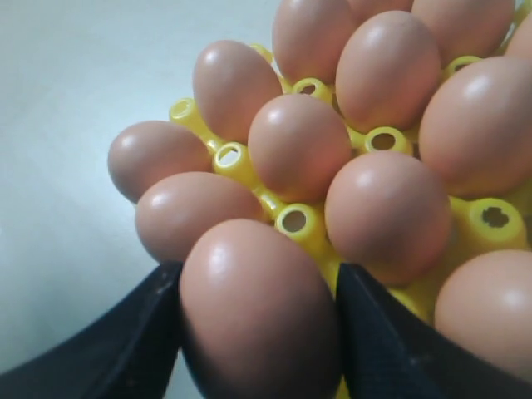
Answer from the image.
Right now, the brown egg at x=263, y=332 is 31 mm from the gripper tips.
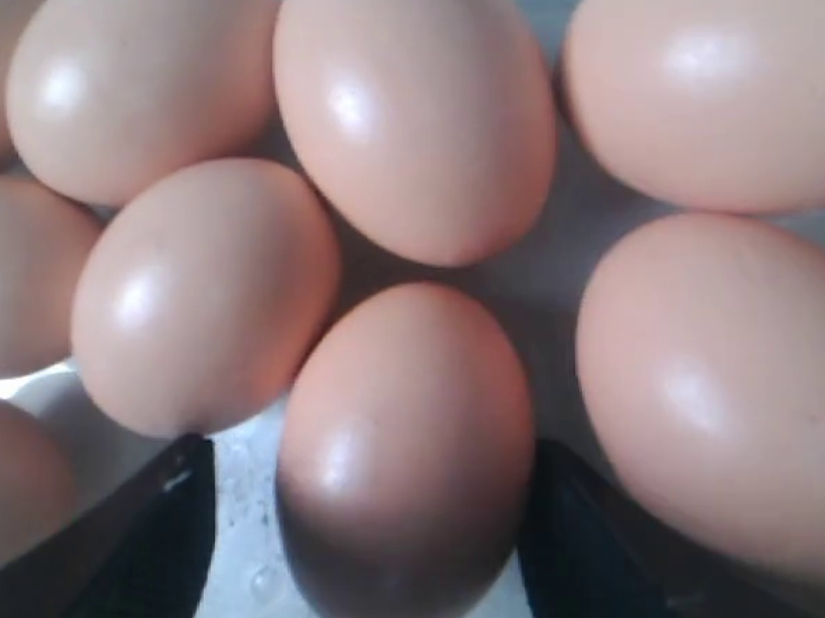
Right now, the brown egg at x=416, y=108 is 64 mm from the gripper tips.
